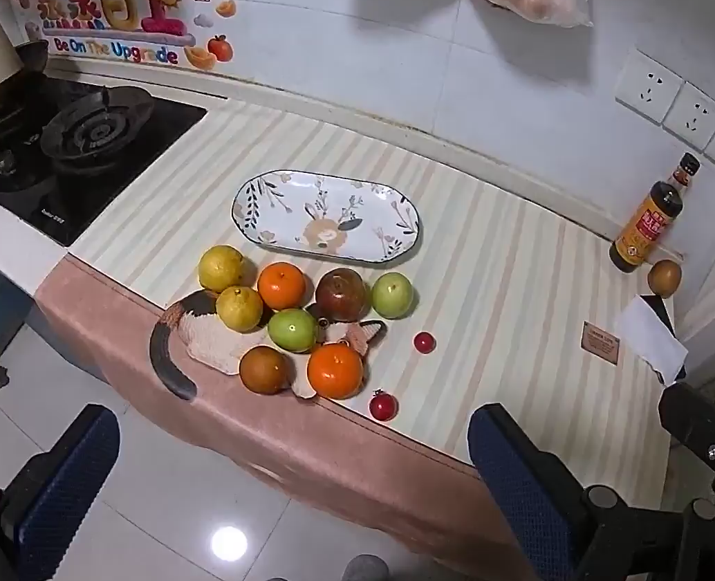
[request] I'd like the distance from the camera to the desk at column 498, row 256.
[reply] ~64.9 centimetres
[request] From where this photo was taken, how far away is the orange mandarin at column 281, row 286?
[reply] ~52.6 centimetres
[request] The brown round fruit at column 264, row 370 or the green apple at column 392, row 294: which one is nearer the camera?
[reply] the brown round fruit
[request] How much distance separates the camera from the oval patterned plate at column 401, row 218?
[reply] ~64.8 centimetres
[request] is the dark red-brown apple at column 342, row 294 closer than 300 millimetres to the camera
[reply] nope
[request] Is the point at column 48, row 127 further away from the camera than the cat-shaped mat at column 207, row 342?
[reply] yep
